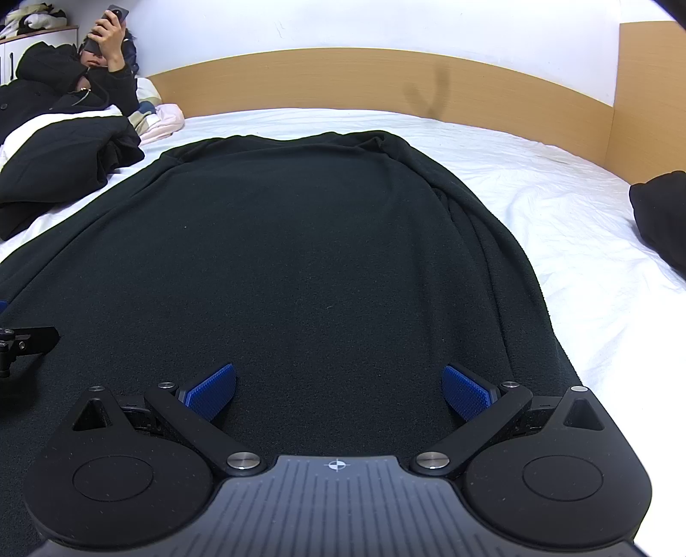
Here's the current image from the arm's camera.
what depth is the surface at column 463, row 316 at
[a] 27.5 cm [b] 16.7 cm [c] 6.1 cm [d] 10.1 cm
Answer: b
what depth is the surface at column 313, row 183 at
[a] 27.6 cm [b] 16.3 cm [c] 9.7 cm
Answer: a
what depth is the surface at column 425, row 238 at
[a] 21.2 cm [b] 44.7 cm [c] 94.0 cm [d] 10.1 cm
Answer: a
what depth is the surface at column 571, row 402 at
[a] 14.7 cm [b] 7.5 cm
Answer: b
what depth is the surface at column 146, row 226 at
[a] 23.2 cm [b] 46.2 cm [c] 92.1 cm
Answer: a
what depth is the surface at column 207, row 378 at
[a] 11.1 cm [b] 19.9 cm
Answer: a
